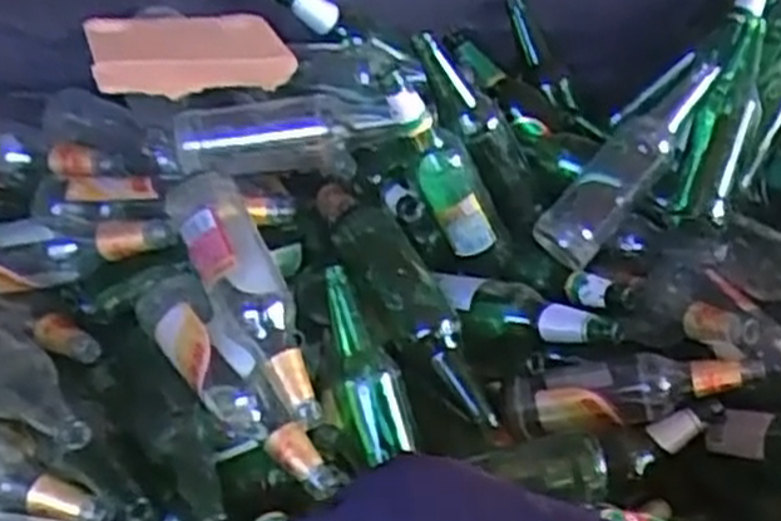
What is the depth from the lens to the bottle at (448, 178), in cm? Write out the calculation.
Edge pixels: (423, 118), (490, 251)
True size parallel to the image plane ≈ 15.3 cm
Apparent size = √((490 - 423)² + (251 - 118)²) = 149 px
Focal length ≈ 910 px
Depth = focal length × true size / apparent size = 910 × 15.3 / 149 = 93.4 cm
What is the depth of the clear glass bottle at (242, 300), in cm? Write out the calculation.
Edge pixels: (208, 171), (307, 427)
True size parallel to the image plane ≈ 26.0 cm
Apparent size = √((307 - 208)² + (427 - 171)²) = 274 px
Depth = focal length × true size / apparent size = 910 × 26.0 / 274 = 86.4 cm
